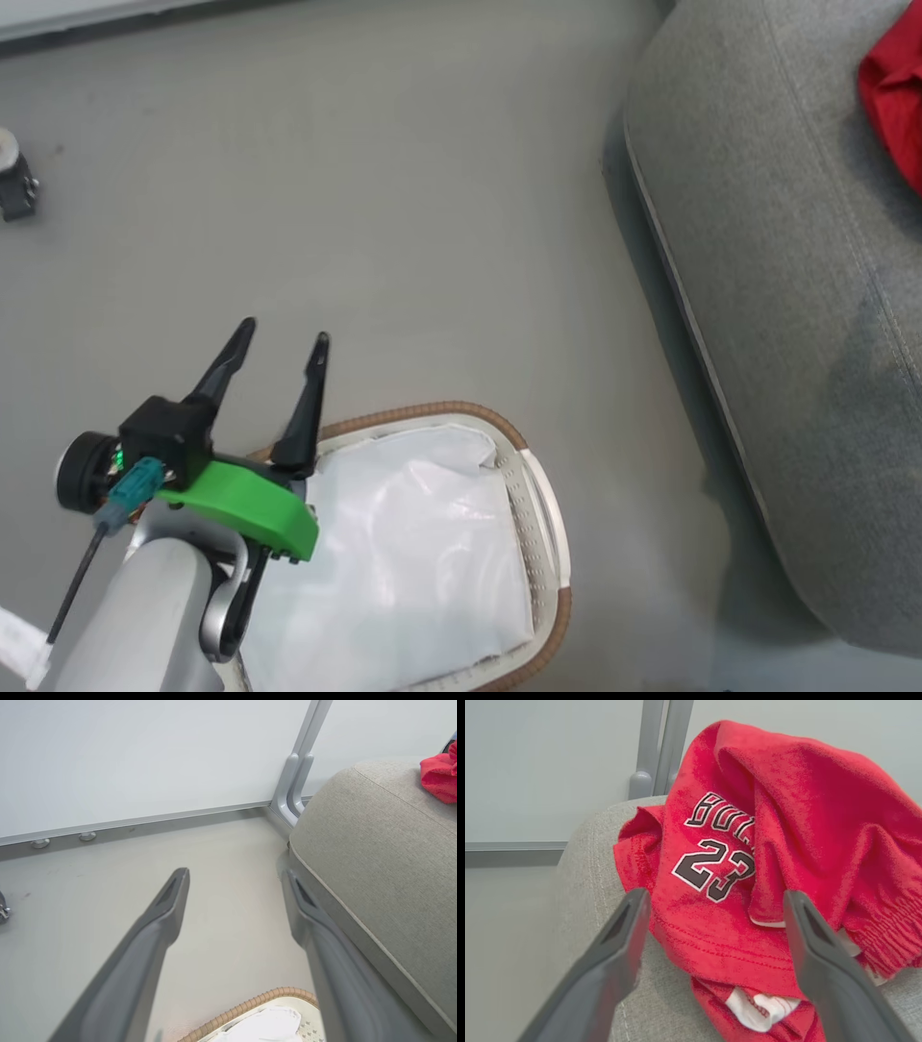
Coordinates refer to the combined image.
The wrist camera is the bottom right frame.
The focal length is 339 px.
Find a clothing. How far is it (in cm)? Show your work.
Position in the image: (814, 830)
Opposite edges: (671, 960), (912, 800)
Size in pixels = sqrt((912 - 671)^2 + (960 - 800)^2) = 289 px
True size ≈ 12.5 cm
Depth = focal length * true size / size in pixels = 339 * 12.5 / 289 = 14.7 cm
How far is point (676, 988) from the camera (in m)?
0.198
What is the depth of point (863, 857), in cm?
15.0
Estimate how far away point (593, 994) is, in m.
0.071
